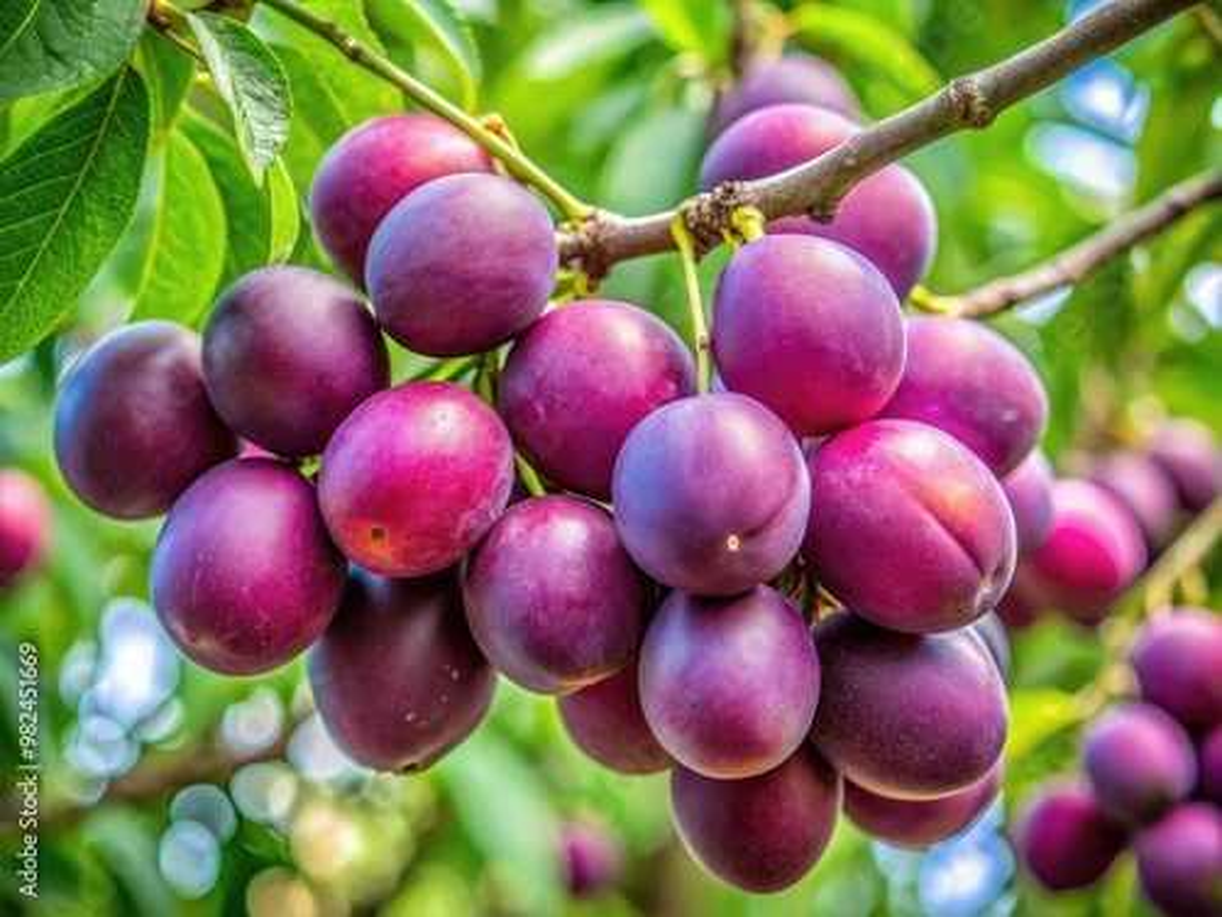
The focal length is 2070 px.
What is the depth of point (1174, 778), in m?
0.580
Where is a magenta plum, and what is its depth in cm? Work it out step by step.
Pixel: (245, 568)
Edge pixels: (233, 673), (260, 460)
Apparent size = sqrt((260 - 233)^2 + (673 - 460)^2) = 215 px
True size: about 4.0 cm
Distance = focal length * true size / apparent size = 2070 * 4.0 / 215 = 38.5 cm
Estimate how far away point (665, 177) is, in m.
0.591
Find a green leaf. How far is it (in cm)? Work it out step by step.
Pixel: (182, 238)
Edge pixels: (177, 321), (191, 143)
Apparent size = sqrt((191 - 177)^2 + (321 - 143)^2) = 179 px
True size: about 4.1 cm
Distance = focal length * true size / apparent size = 2070 * 4.1 / 179 = 47.4 cm
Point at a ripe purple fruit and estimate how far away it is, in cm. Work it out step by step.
Pixel: (907, 526)
Edge pixels: (827, 441), (988, 610)
Apparent size = sqrt((988 - 827)^2 + (610 - 441)^2) = 233 px
True size: about 4.3 cm
Distance = focal length * true size / apparent size = 2070 * 4.3 / 233 = 38.2 cm
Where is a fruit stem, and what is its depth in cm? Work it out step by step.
Pixel: (692, 294)
Edge pixels: (680, 209), (707, 392)
Apparent size = sqrt((707 - 680)^2 + (392 - 209)^2) = 185 px
True size: about 3.7 cm
Distance = focal length * true size / apparent size = 2070 * 3.7 / 185 = 41.4 cm
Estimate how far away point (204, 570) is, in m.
0.387
